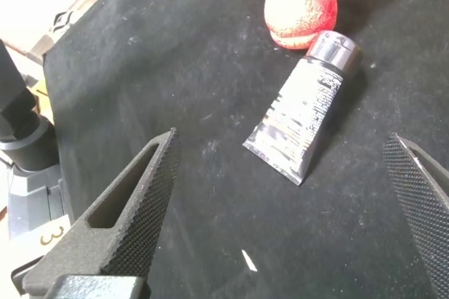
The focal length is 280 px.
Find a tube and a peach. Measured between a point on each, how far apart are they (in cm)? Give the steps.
Tube: pixel (302, 117), depth ≈ 24.5 cm
Peach: pixel (301, 16), depth ≈ 26.0 cm
Offset across the image ≈ 9.6 cm
Depth offset = 26.0 - 24.5 = 1.5 cm
Distance = √(offset across the image² + depth offset²) = √(9.6² + 1.5²) = 9.7 cm
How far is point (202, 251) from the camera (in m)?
0.267
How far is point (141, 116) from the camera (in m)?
0.392
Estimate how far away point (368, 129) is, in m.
0.240
